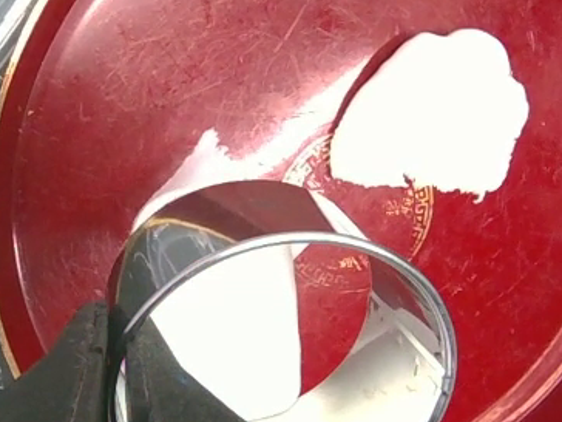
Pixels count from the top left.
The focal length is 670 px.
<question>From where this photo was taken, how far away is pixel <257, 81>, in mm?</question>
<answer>Roughly 265 millimeters.</answer>
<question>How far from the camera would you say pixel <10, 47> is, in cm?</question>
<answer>Roughly 22.9 centimeters.</answer>
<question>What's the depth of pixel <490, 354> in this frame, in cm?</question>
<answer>Roughly 33.2 centimeters.</answer>
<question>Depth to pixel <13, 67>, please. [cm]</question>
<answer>Roughly 20.9 centimeters.</answer>
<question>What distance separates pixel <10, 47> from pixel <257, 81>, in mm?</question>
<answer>Roughly 94 millimeters.</answer>
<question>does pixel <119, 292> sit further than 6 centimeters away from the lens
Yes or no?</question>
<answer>Yes.</answer>
